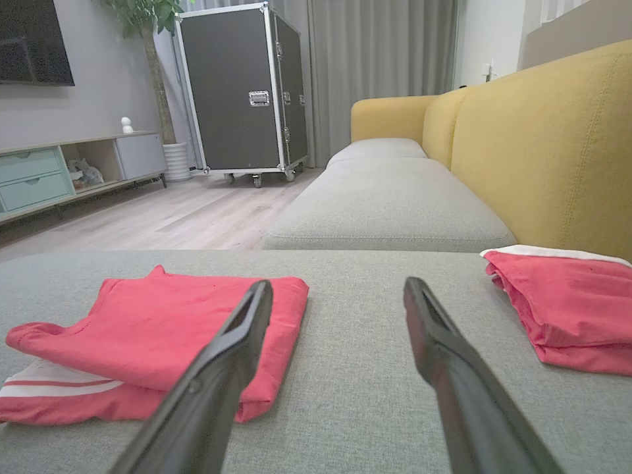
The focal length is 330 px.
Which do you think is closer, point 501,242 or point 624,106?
point 624,106

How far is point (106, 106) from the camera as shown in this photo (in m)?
2.878

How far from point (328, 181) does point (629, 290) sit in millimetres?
893

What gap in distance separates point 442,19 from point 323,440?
3.811m

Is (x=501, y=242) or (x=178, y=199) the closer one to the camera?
(x=501, y=242)

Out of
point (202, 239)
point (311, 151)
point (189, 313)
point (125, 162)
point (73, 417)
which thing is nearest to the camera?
point (73, 417)

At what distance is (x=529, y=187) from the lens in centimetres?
66.1

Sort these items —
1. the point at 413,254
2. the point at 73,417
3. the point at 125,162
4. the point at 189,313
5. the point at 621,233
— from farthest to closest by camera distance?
the point at 125,162 > the point at 621,233 > the point at 413,254 > the point at 189,313 > the point at 73,417

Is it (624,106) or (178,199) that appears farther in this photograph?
(178,199)

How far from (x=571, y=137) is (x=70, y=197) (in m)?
2.573

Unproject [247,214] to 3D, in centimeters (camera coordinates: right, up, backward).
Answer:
(-43.2, 14.1, -212.7)

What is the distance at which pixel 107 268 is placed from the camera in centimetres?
47.7

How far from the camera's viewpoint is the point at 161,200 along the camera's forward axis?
8.652ft

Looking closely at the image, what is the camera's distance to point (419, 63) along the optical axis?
325.4 cm

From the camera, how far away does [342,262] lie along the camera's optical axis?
0.443 metres

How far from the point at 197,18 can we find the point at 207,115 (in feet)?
2.150

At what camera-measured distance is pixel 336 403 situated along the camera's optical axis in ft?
0.721

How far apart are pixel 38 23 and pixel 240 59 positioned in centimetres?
130.2

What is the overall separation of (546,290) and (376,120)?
2.652 meters

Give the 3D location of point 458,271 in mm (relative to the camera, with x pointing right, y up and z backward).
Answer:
(179, -43, -396)

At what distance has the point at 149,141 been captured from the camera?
2.868 metres

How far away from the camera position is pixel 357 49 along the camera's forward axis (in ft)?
10.914

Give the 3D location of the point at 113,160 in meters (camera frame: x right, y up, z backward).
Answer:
(-1.538, 0.580, -2.591)
